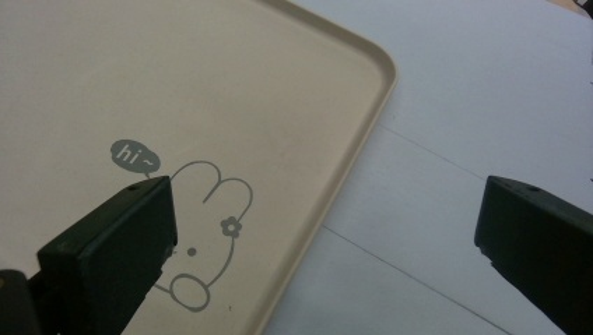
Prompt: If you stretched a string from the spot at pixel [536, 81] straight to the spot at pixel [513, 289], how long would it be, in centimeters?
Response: 20.6 cm

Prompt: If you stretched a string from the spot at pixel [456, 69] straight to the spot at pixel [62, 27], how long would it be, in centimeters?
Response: 31.9 cm

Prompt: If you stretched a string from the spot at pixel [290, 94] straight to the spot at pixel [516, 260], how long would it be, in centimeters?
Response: 17.5 cm

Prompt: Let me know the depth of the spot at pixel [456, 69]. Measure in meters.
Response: 0.270 m

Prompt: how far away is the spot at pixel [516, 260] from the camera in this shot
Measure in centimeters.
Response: 7.9 cm

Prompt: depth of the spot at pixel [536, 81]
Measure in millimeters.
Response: 282 mm

